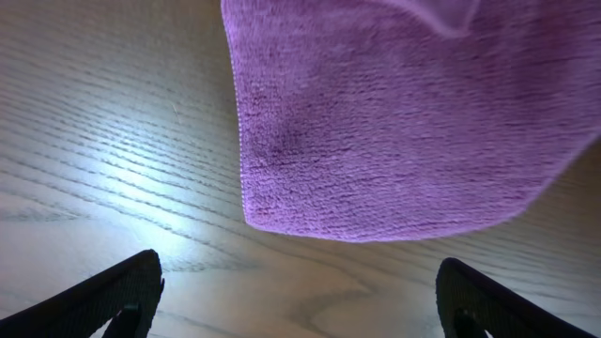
1. Is the gripper going to be short of the cloth near [414, 128] even after moving 21 centimetres in the direction it points?
1) No
2) Yes
1
2. Does aligning the hand with the cloth near [414, 128] involve moving right?
1) Yes
2) No
1
